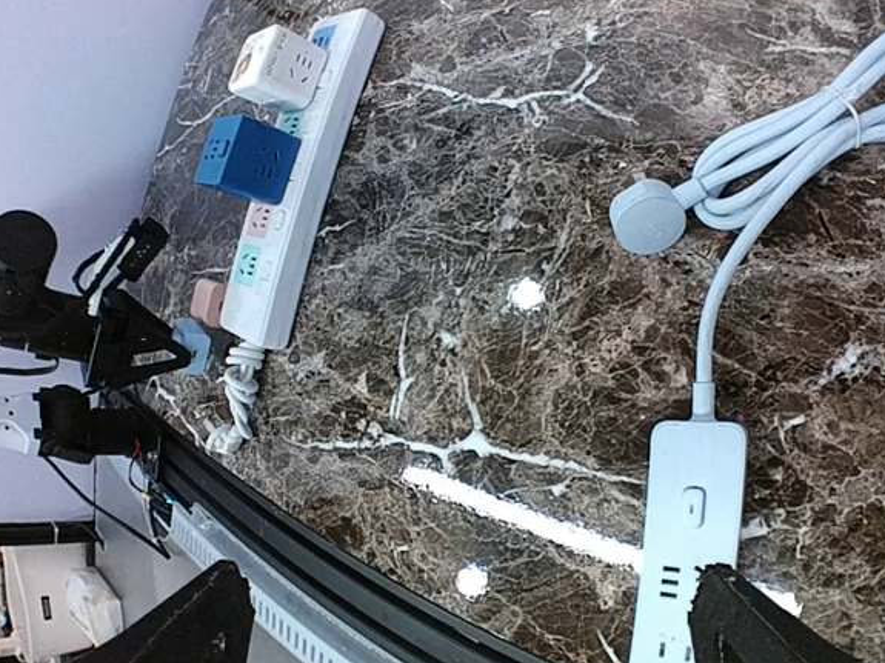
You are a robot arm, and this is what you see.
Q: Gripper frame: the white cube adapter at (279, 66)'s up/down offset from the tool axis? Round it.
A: I'd say 12 cm up.
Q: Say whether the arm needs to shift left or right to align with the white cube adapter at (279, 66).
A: Left, judging by the image.
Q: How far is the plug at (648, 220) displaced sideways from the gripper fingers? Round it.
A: Just about 8 cm right.
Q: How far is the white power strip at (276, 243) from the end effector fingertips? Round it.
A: 37 cm, roughly.
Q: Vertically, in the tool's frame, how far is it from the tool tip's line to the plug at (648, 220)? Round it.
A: Target offset 3 cm up.
